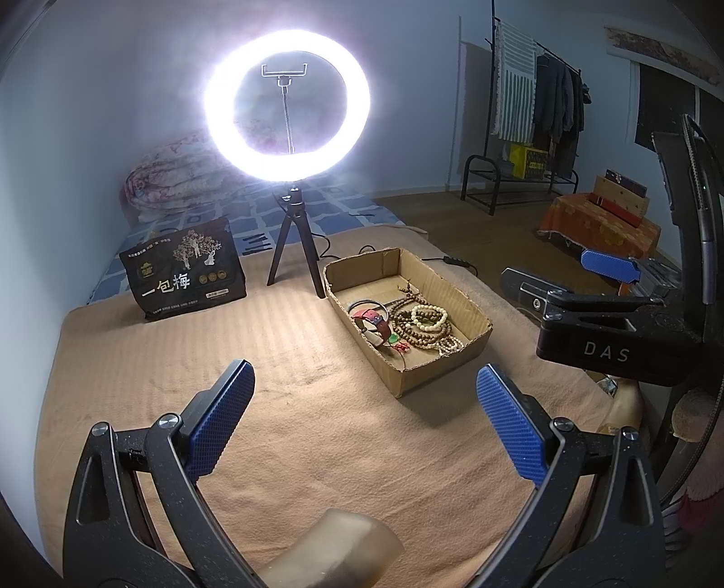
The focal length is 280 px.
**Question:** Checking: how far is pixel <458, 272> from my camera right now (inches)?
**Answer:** 23.5 inches, roughly.

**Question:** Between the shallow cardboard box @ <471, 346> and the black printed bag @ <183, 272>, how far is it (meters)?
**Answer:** It comes to 0.509 meters.

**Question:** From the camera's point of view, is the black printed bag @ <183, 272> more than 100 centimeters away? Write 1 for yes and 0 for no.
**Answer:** 0

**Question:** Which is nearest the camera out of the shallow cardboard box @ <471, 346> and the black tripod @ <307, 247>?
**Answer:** It looks like the shallow cardboard box is nearer.

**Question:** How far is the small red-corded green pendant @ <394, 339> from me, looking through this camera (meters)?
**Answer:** The camera is 0.424 meters from the small red-corded green pendant @ <394, 339>.

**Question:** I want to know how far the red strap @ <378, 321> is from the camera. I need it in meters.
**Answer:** Roughly 0.384 meters.

